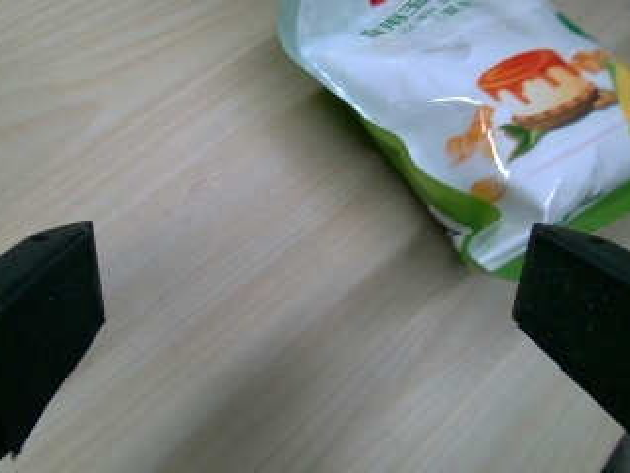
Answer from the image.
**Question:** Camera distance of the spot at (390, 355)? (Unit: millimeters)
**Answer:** ~165 mm.

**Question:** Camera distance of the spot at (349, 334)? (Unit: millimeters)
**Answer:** ~165 mm.

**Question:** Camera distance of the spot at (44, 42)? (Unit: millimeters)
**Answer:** ~188 mm.

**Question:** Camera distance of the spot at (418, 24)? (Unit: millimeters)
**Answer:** ~183 mm.

